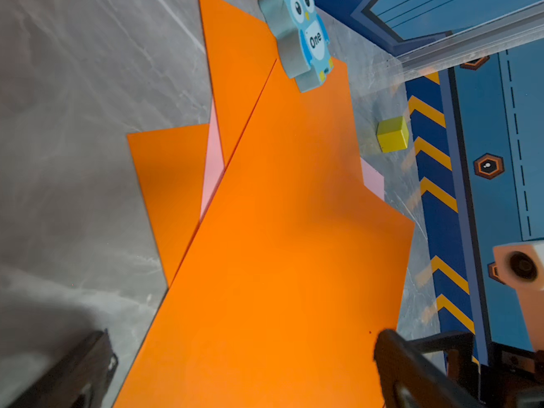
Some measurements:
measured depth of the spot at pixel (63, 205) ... 3 in.
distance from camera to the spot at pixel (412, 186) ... 21 in.
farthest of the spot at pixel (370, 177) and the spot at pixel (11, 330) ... The spot at pixel (370, 177).
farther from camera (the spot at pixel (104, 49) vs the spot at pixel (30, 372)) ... The spot at pixel (104, 49).
